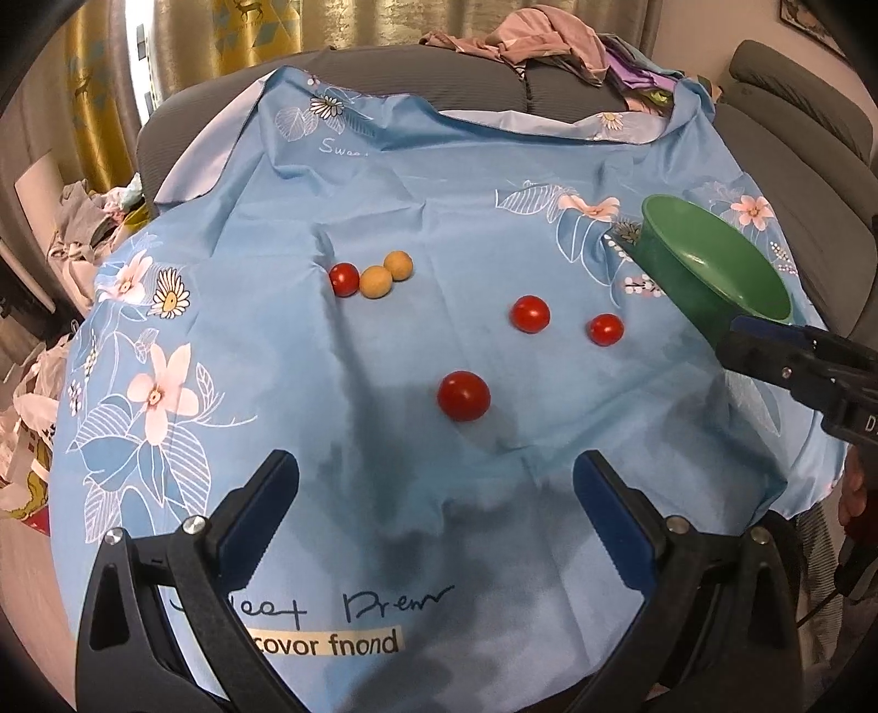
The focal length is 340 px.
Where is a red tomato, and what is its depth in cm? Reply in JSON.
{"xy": [465, 397], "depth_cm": 19.5}
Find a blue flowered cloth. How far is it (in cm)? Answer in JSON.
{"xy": [437, 567], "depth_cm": 13.2}
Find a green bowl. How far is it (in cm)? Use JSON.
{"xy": [702, 263], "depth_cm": 32.8}
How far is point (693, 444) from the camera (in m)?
0.19
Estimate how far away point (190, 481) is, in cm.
16.4
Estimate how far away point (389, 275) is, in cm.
26.7
